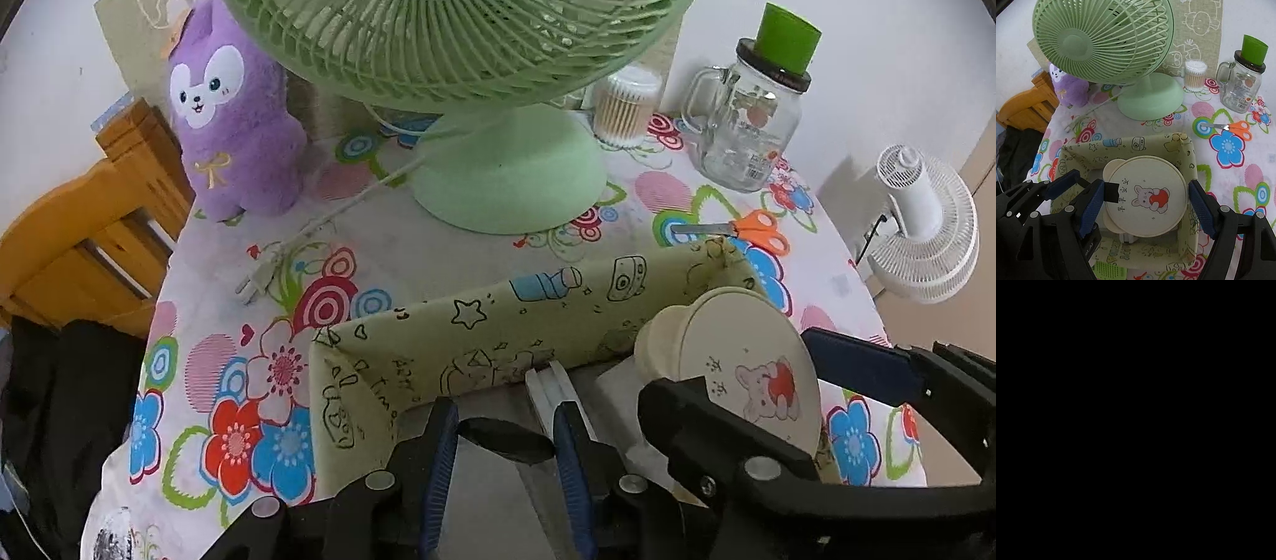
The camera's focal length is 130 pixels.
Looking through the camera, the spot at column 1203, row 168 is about 215 millimetres away.
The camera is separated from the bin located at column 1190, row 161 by 135 millimetres.
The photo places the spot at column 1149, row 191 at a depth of 106 millimetres.
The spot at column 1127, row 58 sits 134 millimetres from the camera.
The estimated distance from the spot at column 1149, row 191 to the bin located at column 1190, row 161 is 60 millimetres.
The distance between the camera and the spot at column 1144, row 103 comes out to 300 millimetres.
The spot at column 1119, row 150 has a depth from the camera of 179 millimetres.
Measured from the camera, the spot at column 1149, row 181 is 109 millimetres away.
